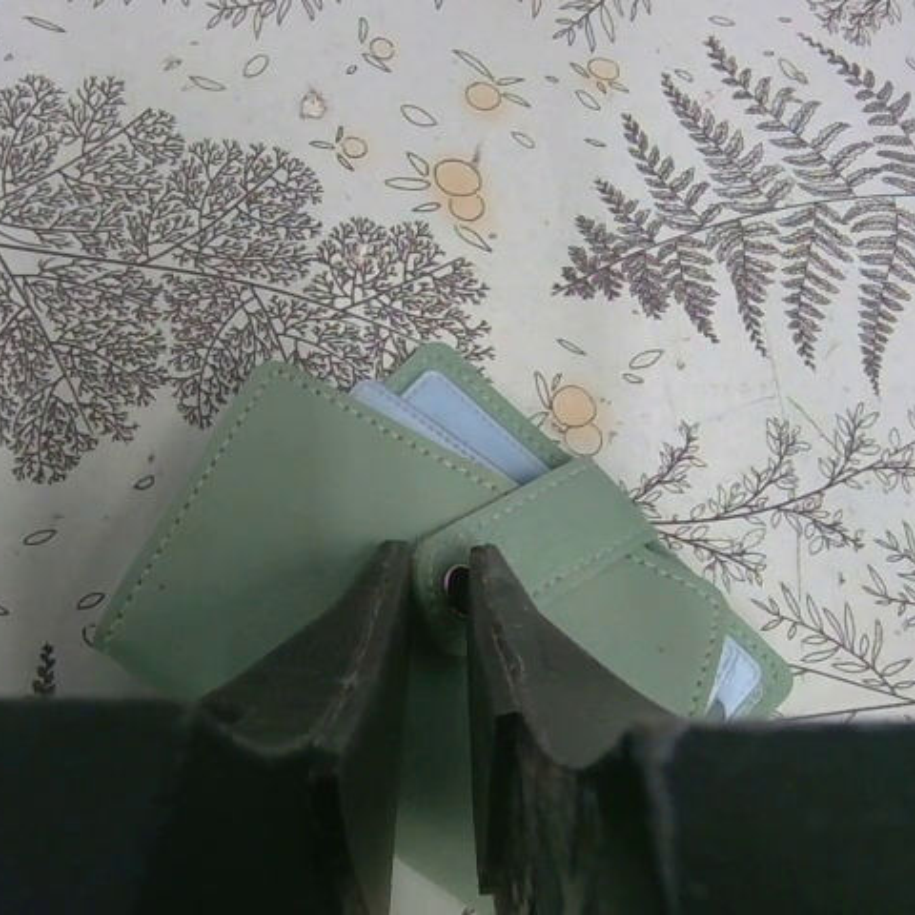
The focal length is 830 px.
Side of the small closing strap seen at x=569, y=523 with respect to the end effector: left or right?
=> right
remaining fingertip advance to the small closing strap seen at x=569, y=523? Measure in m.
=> 0.013
